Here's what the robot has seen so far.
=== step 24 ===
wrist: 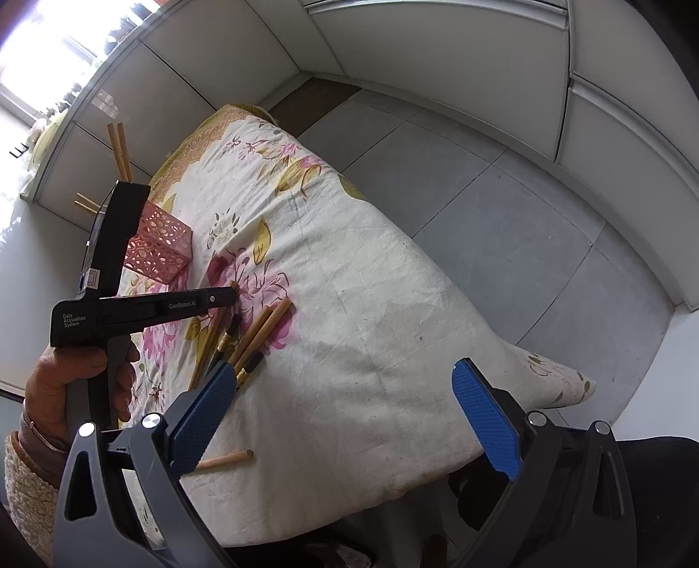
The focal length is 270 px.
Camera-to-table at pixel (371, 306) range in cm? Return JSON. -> {"estimate_cm": 18.8}
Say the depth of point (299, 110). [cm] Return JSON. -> {"estimate_cm": 91.9}
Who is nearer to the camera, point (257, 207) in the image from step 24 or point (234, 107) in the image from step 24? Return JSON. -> {"estimate": "point (257, 207) in the image from step 24"}
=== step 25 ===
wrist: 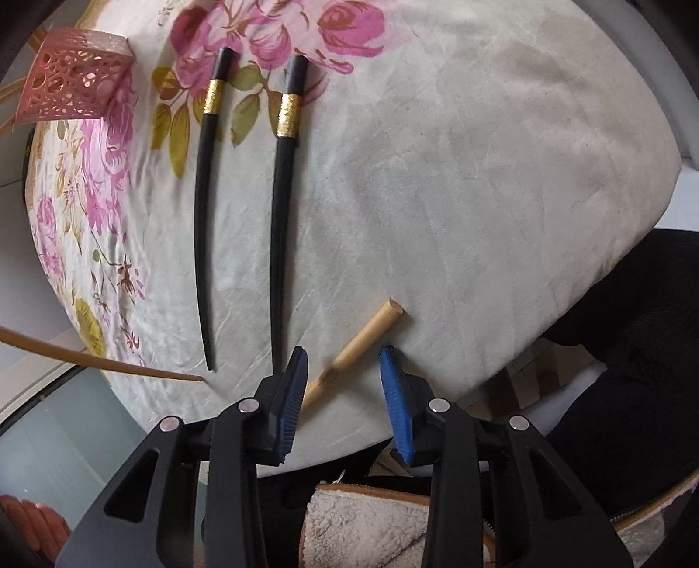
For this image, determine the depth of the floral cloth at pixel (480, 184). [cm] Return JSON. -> {"estimate_cm": 8.7}
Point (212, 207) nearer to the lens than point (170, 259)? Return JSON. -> {"estimate": true}
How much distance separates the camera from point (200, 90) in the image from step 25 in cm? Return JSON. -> {"estimate_cm": 10.2}
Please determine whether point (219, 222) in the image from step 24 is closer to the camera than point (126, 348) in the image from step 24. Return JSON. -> {"estimate": false}
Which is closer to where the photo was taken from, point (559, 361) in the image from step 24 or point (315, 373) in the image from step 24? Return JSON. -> {"estimate": "point (315, 373) in the image from step 24"}
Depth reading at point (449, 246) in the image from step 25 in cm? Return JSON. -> {"estimate_cm": 10.0}
